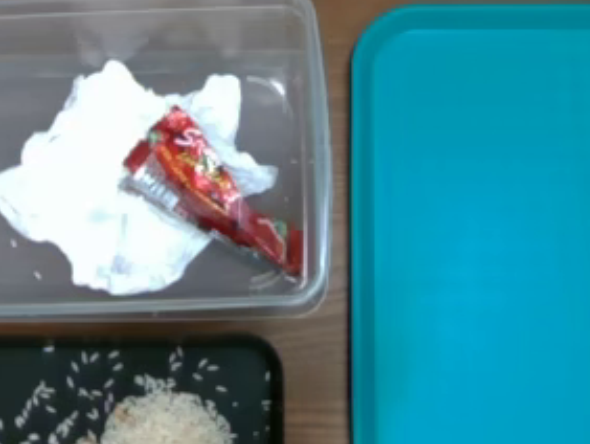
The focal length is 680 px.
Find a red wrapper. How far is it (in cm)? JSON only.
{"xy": [183, 181], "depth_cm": 42.8}
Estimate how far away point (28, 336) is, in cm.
46.0
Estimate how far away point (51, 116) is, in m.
0.495
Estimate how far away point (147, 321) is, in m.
0.462
